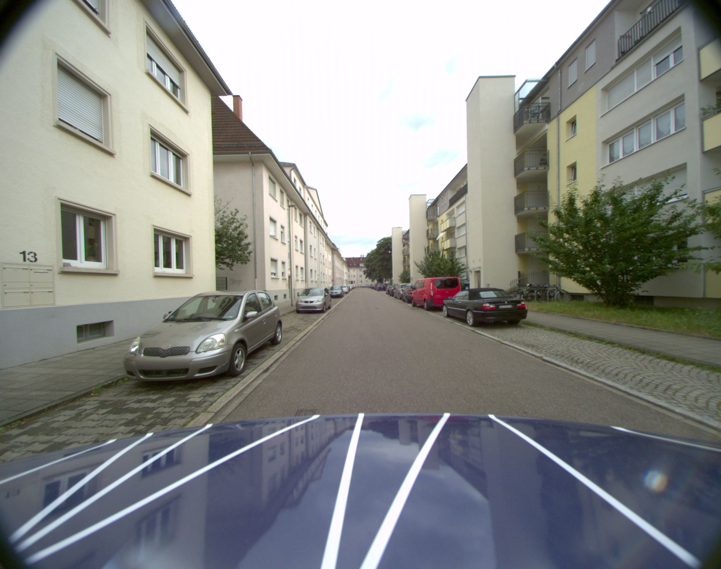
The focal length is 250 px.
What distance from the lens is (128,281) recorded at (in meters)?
6.93

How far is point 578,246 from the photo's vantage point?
32.8 ft

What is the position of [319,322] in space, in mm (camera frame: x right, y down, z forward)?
(-1929, 1588, 11407)

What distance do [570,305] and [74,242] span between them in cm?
1819

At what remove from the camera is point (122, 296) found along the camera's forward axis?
674 cm

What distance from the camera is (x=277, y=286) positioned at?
19.8 metres

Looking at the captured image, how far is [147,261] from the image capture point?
7.55 metres

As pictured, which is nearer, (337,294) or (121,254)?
(121,254)

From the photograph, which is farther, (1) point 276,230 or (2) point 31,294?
(1) point 276,230

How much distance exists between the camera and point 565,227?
33.1 ft

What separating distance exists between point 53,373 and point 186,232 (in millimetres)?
5870

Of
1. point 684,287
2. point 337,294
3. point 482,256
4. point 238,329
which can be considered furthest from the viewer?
point 337,294

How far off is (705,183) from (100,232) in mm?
20055

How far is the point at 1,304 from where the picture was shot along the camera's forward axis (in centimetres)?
447

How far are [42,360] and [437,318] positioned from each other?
483 inches

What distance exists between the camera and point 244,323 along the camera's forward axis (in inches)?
192

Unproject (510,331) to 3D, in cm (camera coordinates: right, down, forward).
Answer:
(502, 148, 853)

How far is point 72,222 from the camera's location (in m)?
6.88

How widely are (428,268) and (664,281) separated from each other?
79.0ft

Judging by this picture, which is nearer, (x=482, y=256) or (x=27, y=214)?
(x=27, y=214)

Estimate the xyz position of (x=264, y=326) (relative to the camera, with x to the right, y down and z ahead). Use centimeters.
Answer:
(-220, 88, 569)

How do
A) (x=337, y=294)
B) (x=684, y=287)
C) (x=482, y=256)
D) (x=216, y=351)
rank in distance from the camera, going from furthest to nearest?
(x=337, y=294)
(x=482, y=256)
(x=684, y=287)
(x=216, y=351)

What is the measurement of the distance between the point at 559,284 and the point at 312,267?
80.9 feet
